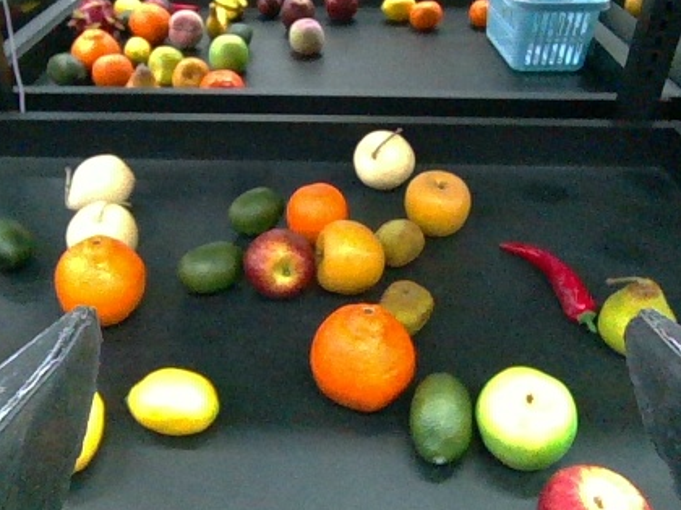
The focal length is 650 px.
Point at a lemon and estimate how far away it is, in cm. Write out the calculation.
Location: (172, 400)
Edges: (127, 402), (219, 402)
Size in the image = 219 - 127 = 92 px
Real size ≈ 8.4 cm
Distance from the camera = focal length · real size / size in the image = 650 · 8.4 / 92 = 59.3 cm
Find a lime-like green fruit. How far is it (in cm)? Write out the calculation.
Location: (443, 416)
Edges: (441, 373), (441, 465)
Size in the image = 465 - 373 = 92 px
Real size ≈ 7.8 cm
Distance from the camera = focal length · real size / size in the image = 650 · 7.8 / 92 = 55.1 cm
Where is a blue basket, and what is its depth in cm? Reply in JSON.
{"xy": [547, 15], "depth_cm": 133.4}
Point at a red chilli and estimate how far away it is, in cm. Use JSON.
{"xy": [569, 284], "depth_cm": 73.4}
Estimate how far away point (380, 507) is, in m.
0.526
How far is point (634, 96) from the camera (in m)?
1.019
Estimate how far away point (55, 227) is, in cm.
86.9
